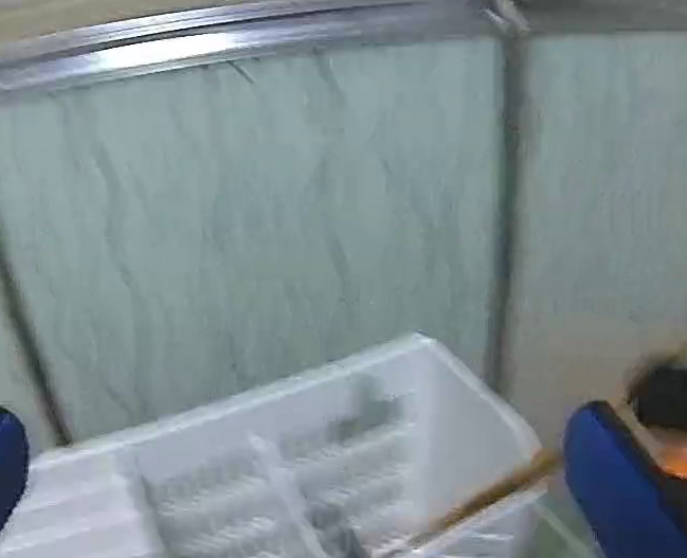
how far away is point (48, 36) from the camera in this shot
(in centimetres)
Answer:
About 42.7 cm.
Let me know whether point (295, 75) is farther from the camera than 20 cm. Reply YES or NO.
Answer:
YES.
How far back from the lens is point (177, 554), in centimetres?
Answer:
About 26.4 cm.
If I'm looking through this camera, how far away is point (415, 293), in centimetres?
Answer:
About 60.4 cm.
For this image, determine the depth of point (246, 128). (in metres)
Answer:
About 0.496 m.
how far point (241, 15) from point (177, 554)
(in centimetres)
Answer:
About 37.0 cm.
